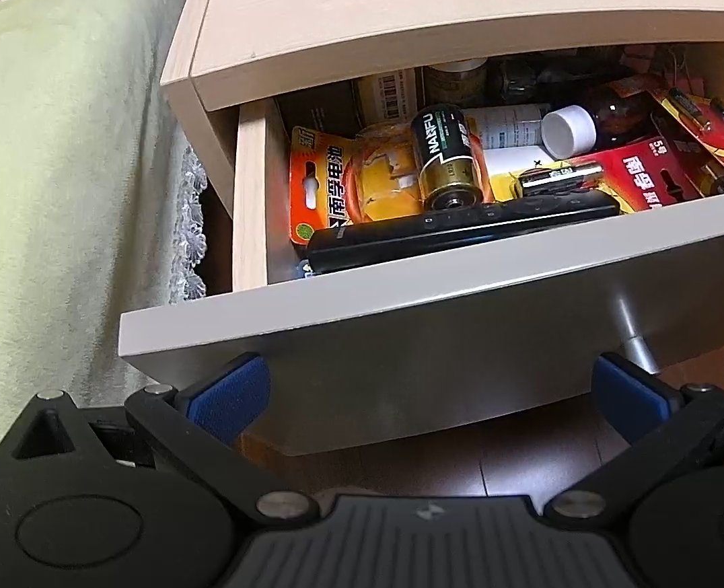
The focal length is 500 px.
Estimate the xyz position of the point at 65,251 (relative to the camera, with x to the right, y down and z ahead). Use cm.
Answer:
(-20.3, -2.3, 29.9)

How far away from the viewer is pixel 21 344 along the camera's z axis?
0.254 meters

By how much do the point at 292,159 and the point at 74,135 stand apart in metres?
0.192

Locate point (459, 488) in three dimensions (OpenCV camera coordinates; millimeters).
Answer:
(104, 222, 533)

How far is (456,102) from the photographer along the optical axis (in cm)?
27.7

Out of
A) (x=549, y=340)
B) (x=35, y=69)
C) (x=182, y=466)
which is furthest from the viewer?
(x=35, y=69)

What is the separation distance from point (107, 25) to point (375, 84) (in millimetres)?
303

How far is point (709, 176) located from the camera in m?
0.214

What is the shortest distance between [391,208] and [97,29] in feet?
1.136

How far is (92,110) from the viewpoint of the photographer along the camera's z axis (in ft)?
1.114

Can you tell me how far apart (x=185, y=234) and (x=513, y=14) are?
0.402 meters

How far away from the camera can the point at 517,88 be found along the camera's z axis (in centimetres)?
26.7

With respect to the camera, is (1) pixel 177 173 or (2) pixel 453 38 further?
(1) pixel 177 173

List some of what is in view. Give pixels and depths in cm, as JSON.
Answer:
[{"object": "drawer", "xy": [498, 286], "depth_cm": 12.5}]

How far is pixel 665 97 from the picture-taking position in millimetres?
240

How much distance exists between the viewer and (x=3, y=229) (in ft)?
0.859

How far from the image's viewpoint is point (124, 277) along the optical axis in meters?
0.374
